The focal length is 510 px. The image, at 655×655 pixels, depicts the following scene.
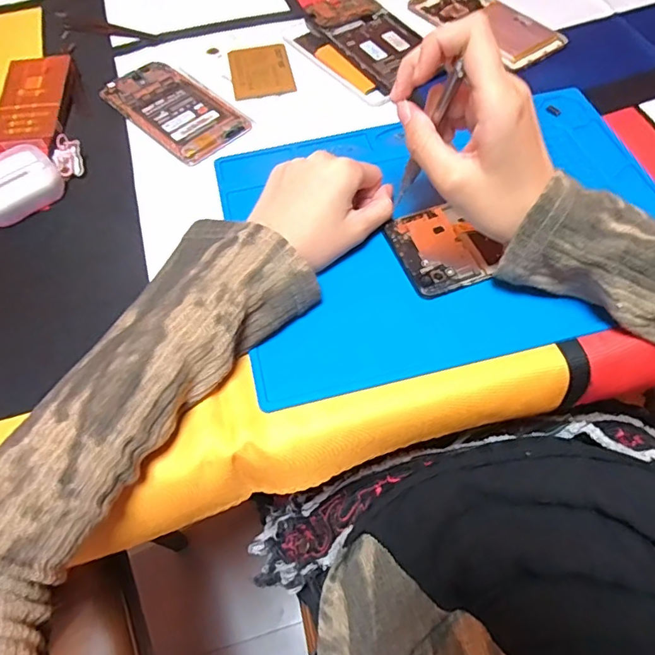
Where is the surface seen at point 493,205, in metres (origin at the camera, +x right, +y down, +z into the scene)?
(0.093, -0.068, 0.284)

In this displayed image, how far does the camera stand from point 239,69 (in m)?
0.468

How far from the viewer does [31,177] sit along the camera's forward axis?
1.275 ft

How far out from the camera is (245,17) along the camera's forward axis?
0.536m

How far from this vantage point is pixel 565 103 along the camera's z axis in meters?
0.435

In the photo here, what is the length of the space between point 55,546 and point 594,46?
58.2 centimetres

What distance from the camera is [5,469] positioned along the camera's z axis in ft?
0.794

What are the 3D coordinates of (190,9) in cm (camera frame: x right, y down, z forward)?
(-14.7, -34.2, 54.5)

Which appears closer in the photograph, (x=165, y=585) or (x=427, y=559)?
(x=427, y=559)

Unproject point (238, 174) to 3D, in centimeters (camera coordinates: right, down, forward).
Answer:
(-7.1, -12.3, 40.7)

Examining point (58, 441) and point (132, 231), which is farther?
point (132, 231)

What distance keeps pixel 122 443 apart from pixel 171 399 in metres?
0.034

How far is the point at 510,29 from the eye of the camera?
0.490 m

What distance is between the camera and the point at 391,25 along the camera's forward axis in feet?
1.611

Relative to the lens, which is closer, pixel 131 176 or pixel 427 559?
pixel 427 559

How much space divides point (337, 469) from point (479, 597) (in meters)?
0.110

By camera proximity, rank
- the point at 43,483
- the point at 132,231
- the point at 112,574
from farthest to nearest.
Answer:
1. the point at 112,574
2. the point at 132,231
3. the point at 43,483

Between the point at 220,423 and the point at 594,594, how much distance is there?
234mm

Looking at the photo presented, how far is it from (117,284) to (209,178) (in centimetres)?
11.6

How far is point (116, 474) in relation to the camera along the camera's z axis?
0.258 meters

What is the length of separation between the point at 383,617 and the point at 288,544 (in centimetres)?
14.3

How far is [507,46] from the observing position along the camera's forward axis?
1.575 ft

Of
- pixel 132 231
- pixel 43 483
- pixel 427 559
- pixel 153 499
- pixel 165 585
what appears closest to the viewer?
pixel 43 483
